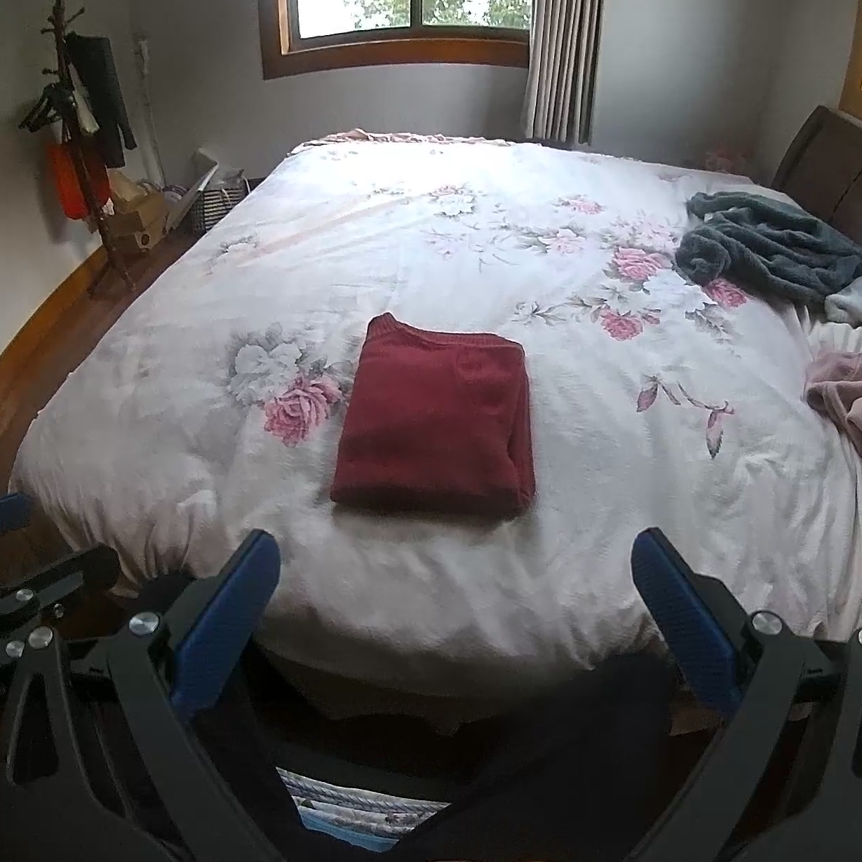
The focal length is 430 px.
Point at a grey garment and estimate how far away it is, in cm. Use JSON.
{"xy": [760, 242], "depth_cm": 80.2}
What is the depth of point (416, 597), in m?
0.435
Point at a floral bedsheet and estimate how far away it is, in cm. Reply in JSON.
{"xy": [195, 432], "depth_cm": 55.2}
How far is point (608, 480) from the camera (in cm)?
52.3
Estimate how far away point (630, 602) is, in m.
0.420
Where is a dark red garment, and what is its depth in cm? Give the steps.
Pixel: (437, 419)
Edge pixels: (349, 405), (530, 440)
Span in the image = √((530 - 349)² + (440 - 405)²) = 184 px
True span ≈ 24.0 cm
Depth = focal length · true span / span in the image = 430 · 24.0 / 184 = 56.1 cm
